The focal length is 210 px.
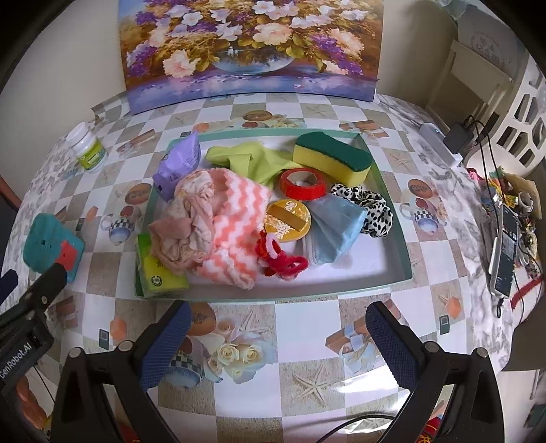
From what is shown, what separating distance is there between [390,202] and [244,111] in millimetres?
301

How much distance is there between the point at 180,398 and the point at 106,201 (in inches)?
12.01

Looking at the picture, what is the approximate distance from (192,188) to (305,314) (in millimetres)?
165

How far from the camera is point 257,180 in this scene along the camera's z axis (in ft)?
0.788

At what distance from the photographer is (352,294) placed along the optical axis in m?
0.210

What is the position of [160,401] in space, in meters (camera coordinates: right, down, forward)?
(-0.127, 0.177, 0.150)

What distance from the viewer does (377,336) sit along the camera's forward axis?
89mm

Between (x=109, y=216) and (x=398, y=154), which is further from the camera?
(x=398, y=154)

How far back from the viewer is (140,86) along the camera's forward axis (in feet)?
1.012

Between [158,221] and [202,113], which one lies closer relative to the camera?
[158,221]

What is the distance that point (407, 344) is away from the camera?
0.066m

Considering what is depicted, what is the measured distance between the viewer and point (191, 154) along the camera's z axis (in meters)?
0.230

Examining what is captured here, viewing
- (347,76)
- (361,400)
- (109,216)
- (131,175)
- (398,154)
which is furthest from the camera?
(347,76)

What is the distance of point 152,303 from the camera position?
0.652 ft

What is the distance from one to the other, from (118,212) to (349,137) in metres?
0.373

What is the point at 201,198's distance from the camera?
0.582ft

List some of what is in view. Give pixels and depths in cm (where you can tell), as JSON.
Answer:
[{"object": "teal block", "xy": [51, 243]}, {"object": "gold disc", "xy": [288, 216], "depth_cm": 21.8}, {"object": "red tape roll", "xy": [303, 182]}, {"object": "beige cloth", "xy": [184, 221], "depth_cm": 16.8}, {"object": "lime green cloth", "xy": [253, 159]}, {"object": "green tissue packet", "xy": [157, 273], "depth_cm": 17.1}]

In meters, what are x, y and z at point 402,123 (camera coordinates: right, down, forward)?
(0.284, -0.264, 0.356)
